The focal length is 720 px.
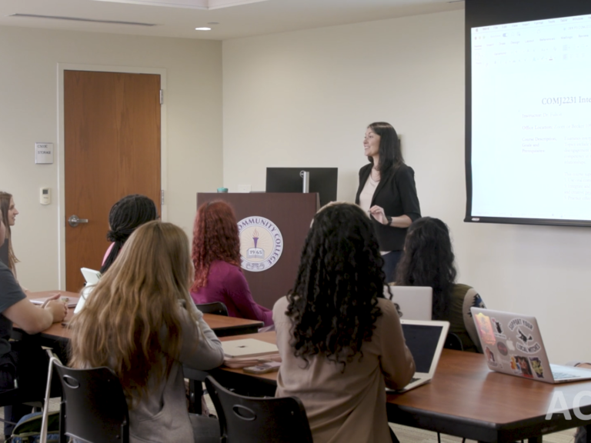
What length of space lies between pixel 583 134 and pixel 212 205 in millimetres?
2420

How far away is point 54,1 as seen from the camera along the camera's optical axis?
5.32m

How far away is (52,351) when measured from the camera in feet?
11.7

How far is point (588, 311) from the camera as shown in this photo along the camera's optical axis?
4686 mm

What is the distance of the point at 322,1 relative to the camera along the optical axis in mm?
5274

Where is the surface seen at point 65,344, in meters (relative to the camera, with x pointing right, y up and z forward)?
(-1.00, -0.54, 3.15)

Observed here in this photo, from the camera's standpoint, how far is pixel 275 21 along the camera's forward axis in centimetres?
602

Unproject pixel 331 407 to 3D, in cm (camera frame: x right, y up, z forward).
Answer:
(10, -53, 204)

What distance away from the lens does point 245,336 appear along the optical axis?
301 centimetres

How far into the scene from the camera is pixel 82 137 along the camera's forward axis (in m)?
6.56

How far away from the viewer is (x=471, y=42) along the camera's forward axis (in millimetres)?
4923

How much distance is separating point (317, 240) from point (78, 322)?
844 mm

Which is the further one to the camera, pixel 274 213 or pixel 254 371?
pixel 274 213

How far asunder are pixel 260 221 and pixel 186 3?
1.80m

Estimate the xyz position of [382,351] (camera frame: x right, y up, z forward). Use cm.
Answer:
(25, -37, 205)

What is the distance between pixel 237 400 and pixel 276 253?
318 centimetres

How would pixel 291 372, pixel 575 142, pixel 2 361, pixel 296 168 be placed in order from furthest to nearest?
pixel 296 168 > pixel 575 142 > pixel 2 361 > pixel 291 372

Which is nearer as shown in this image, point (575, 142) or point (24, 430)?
point (24, 430)

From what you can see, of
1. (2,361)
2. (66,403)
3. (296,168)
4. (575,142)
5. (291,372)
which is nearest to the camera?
(291,372)

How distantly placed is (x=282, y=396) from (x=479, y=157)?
10.9 feet

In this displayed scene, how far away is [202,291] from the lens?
3592mm

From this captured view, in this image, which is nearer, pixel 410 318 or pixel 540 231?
pixel 410 318

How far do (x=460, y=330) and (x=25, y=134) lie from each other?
4731mm
